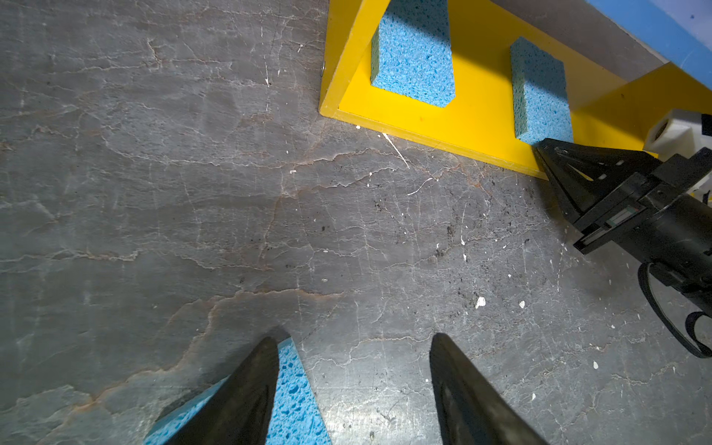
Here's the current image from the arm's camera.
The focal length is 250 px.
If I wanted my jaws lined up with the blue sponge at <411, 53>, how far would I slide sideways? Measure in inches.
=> Right 1.9 inches.
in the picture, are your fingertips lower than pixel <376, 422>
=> No.
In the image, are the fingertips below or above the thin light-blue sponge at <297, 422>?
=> Above.
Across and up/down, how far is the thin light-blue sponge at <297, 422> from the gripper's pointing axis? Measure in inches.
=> Left 1.3 inches, down 2.9 inches.
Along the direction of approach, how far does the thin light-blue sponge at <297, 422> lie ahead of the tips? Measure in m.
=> 0.013 meters.
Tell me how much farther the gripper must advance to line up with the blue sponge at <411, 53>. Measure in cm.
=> 18.6 centimeters.
